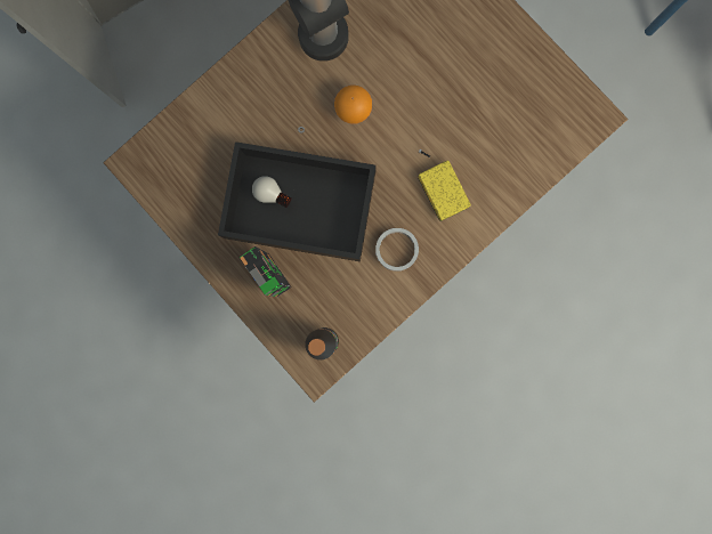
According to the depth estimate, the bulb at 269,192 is 1.45 m from the camera.
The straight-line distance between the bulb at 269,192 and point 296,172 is 0.09 m.
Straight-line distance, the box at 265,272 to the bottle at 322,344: 0.18 m.
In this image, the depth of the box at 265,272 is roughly 1.31 m.
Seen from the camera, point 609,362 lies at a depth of 2.06 m.
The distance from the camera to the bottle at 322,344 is 1.25 m.
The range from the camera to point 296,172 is 1.50 m.
